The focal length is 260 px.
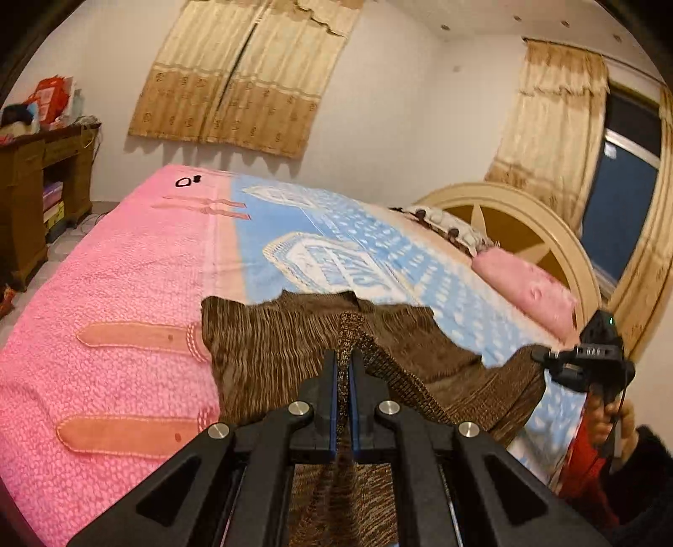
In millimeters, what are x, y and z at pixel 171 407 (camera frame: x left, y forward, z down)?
(145, 172, 102)

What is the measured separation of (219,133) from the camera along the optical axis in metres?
1.494

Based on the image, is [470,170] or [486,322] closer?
[486,322]

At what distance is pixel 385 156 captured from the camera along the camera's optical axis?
219.7cm

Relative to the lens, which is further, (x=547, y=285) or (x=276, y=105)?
(x=276, y=105)

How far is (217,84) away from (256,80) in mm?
295

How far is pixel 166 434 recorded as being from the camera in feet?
0.487

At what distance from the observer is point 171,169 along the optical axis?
862mm

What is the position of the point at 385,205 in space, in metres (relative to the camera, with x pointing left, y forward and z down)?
(-0.450, 2.382, -0.808)

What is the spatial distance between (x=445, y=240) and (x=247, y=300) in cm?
127.5

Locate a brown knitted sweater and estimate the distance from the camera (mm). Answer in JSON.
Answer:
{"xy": [269, 349], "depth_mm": 274}

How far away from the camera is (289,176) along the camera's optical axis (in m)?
2.010

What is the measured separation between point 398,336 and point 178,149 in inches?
79.82

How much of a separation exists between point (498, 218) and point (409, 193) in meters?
0.900

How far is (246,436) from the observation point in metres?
0.067

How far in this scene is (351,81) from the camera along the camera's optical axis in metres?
1.649

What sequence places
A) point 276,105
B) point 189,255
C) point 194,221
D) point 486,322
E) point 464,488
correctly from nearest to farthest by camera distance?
point 464,488 → point 189,255 → point 194,221 → point 486,322 → point 276,105

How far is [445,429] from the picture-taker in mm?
70

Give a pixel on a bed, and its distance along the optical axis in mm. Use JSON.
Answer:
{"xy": [126, 269], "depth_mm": 275}
